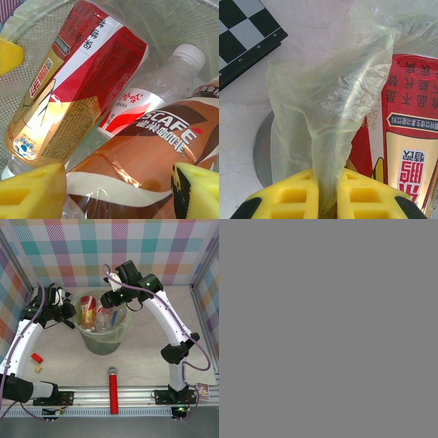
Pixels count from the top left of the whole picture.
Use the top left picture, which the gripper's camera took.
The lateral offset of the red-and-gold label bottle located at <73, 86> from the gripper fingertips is 0.032 m to the left.
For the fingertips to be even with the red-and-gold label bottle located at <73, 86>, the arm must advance 0.077 m.
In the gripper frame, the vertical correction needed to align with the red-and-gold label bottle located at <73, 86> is 0.006 m up.
